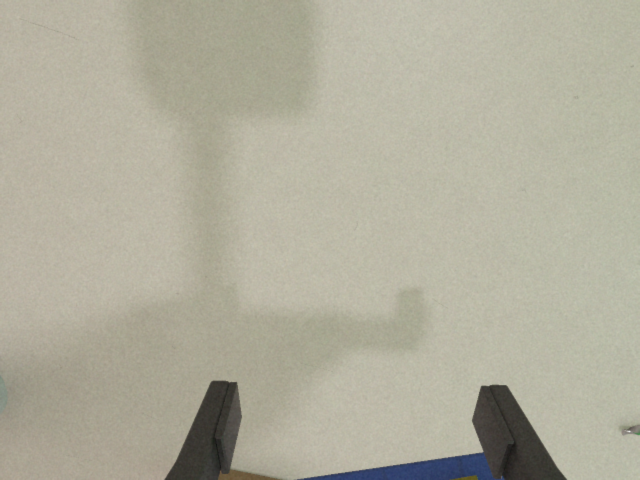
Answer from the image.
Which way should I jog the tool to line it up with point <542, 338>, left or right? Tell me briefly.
In this image, point <542, 338> sits on the gripper's right.
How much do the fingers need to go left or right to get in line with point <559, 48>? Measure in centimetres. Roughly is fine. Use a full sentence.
In the left-right direction, point <559, 48> is displaced from the claw by 7 cm right.
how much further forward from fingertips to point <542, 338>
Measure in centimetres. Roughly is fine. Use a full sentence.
Ignoring sideways offset, point <542, 338> is ahead of the fingertips along the gripper's axis by 7 cm.
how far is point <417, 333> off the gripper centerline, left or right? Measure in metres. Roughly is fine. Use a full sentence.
The left-right offset of point <417, 333> with respect to the end effector is 0.04 m right.
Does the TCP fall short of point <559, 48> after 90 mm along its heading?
nope
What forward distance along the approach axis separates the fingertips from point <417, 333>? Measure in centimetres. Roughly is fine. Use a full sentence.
In the pointing direction, the distance still to close between the jaws and point <417, 333> is 7 cm.
